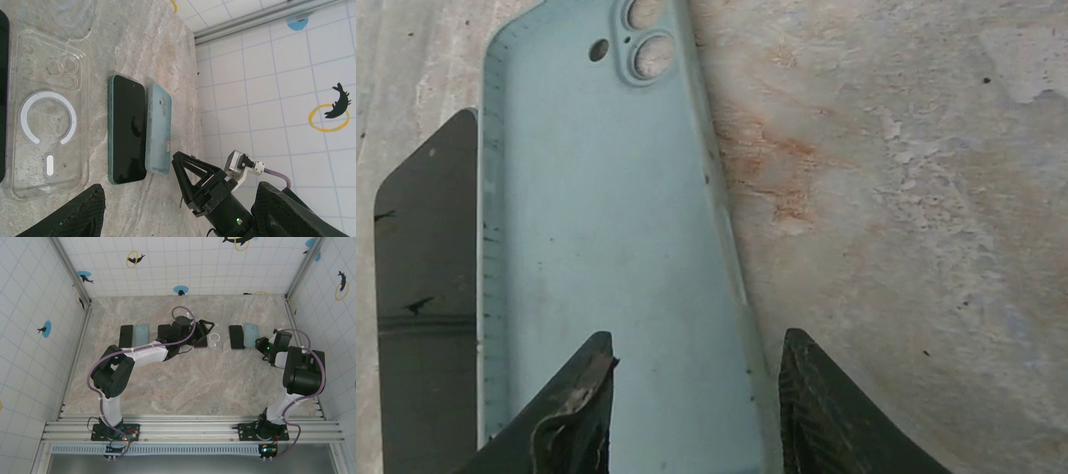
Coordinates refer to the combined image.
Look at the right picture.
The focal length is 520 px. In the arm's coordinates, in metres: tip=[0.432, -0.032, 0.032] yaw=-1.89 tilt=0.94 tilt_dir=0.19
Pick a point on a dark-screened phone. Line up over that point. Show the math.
Dark-screened phone: pixel (426, 299)
Where the gripper would land: (754, 356)
Gap right in the picture ≈ -0.119 m
Gap up in the picture ≈ 0.016 m
Picture right, in the arm's axes = (cos(yaw), sin(yaw)) = (cos(-1.89), sin(-1.89)) = (-0.314, -0.949)
Picture up, in the arm's axes = (-sin(yaw), cos(yaw)) = (0.949, -0.314)
Move = gap right * picture right + gap up * picture up = -0.119 * (-0.314, -0.949) + 0.016 * (0.949, -0.314) = (0.053, 0.108) m
Target = tip + move = (0.432, -0.032) + (0.053, 0.108) = (0.485, 0.076) m
Distance to move = sqrt(0.053^2 + 0.108^2) = 0.120 m
Lined up before moving (within 0.02 m)? 0.120 >= 0.02, so no
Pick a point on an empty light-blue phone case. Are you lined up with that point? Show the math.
Empty light-blue phone case: pixel (610, 236)
Where the gripper would land: (754, 356)
Gap right in the picture ≈ -0.044 m
Gap up in the picture ≈ 0.032 m
Picture right, in the arm's axes = (cos(yaw), sin(yaw)) = (cos(-1.89), sin(-1.89)) = (-0.314, -0.949)
Picture up, in the arm's axes = (-sin(yaw), cos(yaw)) = (0.949, -0.314)
Move = gap right * picture right + gap up * picture up = -0.044 * (-0.314, -0.949) + 0.032 * (0.949, -0.314) = (0.044, 0.032) m
Target = tip + move = (0.432, -0.032) + (0.044, 0.032) = (0.476, 0.000) m
Distance to move = sqrt(0.044^2 + 0.032^2) = 0.054 m
Lined up (within 0.02 m)? 0.054 >= 0.02, so no
